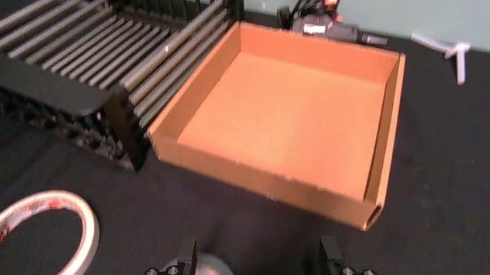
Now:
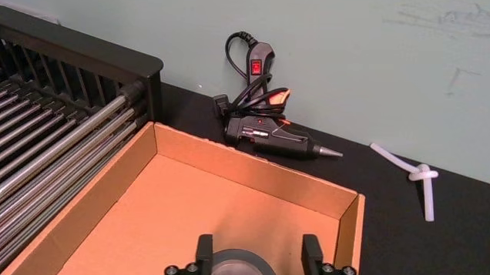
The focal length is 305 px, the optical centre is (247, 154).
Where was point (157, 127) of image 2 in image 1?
[242, 26]
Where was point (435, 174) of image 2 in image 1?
[467, 47]
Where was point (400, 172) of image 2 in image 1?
[436, 54]
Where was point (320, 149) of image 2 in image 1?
[368, 38]
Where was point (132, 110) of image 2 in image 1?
[226, 11]
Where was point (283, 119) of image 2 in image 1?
[337, 16]
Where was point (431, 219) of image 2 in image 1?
[463, 81]
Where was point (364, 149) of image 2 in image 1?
[405, 41]
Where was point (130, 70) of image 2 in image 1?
out of view
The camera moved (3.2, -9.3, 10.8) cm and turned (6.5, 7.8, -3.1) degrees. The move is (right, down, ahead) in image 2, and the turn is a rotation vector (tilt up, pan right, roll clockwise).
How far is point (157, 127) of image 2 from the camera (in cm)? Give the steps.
In image 1: (242, 26)
Lens distortion: small
Corrected for the turn = (242, 26) rotated by (-6.5, -7.8, 3.1) degrees = (207, 63)
Parallax in y = 63 − 127 = -64 px
Pixels from centre = 63 − 154 = -91 px
Depth = (focal length × move down − pixels from centre × move ahead) ÷ parallax = (305 × (-9.3) − (-91) × 10.8) ÷ (-64) = (-2836.5 − (-982.8)) ÷ (-64) = -1853.7 ÷ (-64) = 29.0 cm
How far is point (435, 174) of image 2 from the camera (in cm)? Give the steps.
In image 1: (467, 47)
Lens distortion: small
Corrected for the turn = (467, 47) rotated by (-6.5, -7.8, 3.1) degrees = (408, 101)
Parallax in y = 101 − 174 = -73 px
Pixels from centre = 101 − 154 = -53 px
Depth = (focal length × move down − pixels from centre × move ahead) ÷ parallax = (305 × (-9.3) − (-53) × 10.8) ÷ (-73) = (-2836.5 − (-572.4)) ÷ (-73) = -2264.1 ÷ (-73) = 31.0 cm
